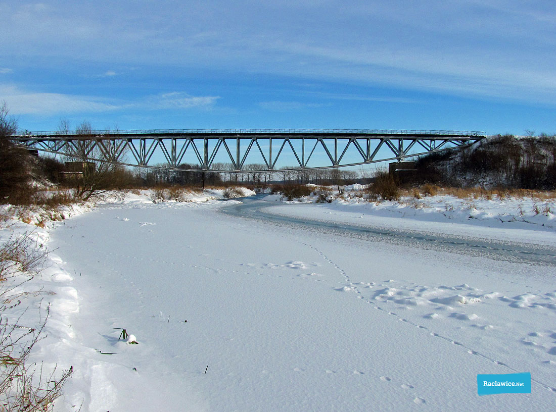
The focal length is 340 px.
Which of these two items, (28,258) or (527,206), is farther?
(527,206)

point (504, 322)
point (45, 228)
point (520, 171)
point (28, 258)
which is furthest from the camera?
point (520, 171)

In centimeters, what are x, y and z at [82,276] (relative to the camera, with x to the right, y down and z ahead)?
(-356, 128, 617)

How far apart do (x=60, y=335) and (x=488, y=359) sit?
13.4 ft

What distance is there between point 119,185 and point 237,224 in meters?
20.2

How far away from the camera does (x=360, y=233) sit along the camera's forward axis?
41.4 ft

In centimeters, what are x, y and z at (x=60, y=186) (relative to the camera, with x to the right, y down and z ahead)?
(-1839, -169, 2877)

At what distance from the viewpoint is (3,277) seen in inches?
190

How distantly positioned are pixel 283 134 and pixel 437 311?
132 ft

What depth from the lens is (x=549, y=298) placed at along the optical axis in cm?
481

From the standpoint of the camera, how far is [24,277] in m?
5.04

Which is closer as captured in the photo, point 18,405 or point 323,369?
point 18,405

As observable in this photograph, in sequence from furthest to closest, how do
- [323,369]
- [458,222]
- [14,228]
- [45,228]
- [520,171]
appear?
[520,171] > [458,222] > [45,228] > [14,228] > [323,369]

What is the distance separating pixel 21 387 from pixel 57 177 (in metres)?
32.8

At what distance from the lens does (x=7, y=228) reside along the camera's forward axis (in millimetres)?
9578

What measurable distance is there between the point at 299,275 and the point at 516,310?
130 inches

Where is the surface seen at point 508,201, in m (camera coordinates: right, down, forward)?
(12.76, -0.24, 18.81)

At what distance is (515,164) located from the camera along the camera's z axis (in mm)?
47688

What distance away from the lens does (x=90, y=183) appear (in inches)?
1069

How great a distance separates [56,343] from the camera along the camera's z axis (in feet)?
10.0

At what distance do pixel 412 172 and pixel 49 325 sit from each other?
56.8 m

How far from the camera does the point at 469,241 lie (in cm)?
1055

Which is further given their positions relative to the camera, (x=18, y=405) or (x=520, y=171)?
(x=520, y=171)
